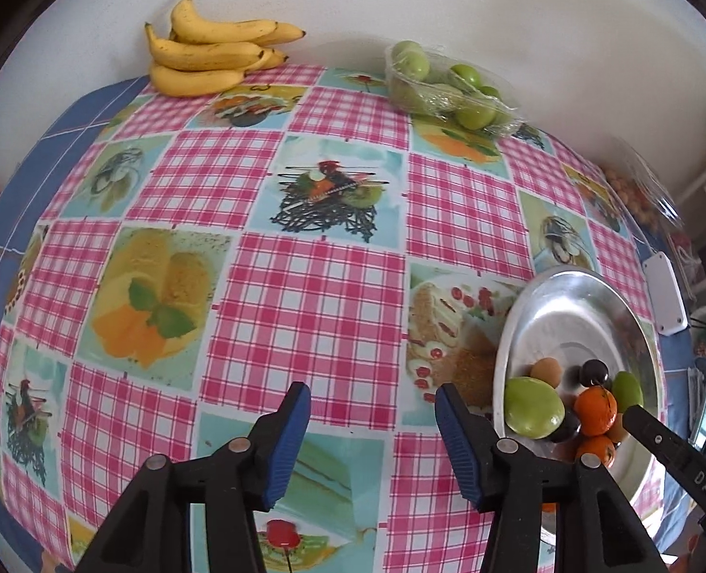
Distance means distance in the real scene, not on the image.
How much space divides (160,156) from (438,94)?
0.303m

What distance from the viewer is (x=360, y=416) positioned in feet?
0.545

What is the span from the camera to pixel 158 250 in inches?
7.68

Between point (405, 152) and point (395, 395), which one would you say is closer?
point (395, 395)

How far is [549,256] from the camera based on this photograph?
0.247 meters

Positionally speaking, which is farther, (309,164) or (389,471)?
(309,164)

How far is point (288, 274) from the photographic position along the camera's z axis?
20.0 centimetres

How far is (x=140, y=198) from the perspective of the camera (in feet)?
0.705

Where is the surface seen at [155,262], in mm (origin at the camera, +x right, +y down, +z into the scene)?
(-152, -22, 191)

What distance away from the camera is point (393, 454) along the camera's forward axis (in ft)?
0.517

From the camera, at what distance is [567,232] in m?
0.269

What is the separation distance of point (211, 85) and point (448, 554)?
0.524 meters

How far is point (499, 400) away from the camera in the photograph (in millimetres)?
147

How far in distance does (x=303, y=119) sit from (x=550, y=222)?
0.949ft

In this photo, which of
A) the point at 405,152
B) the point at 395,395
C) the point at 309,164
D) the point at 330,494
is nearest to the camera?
the point at 330,494

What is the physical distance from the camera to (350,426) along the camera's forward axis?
0.163m

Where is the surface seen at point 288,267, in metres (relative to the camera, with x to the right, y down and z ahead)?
(-0.045, -0.013, 0.203)

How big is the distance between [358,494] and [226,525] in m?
0.126

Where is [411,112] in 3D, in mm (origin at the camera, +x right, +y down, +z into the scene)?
(66, -210, 305)

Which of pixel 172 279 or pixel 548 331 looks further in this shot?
pixel 548 331

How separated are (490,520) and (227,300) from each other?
238 mm

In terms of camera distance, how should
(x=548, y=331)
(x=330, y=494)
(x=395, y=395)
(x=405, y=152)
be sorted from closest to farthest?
(x=330, y=494) < (x=395, y=395) < (x=548, y=331) < (x=405, y=152)

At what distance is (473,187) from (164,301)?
0.290 m
